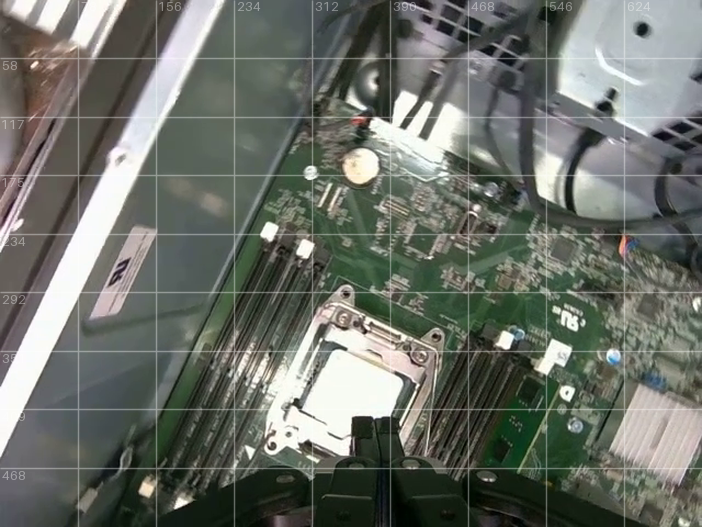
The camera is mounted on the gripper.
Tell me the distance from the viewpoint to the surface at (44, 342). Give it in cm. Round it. 9 cm.
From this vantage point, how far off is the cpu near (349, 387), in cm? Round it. 23 cm.
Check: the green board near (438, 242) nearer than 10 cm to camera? No.
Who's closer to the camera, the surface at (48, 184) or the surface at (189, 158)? The surface at (48, 184).
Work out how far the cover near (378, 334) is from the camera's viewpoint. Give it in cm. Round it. 24 cm.
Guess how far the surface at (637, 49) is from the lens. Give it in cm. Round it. 16 cm.
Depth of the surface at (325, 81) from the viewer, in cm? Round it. 25 cm.
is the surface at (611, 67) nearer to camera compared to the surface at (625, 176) Yes.
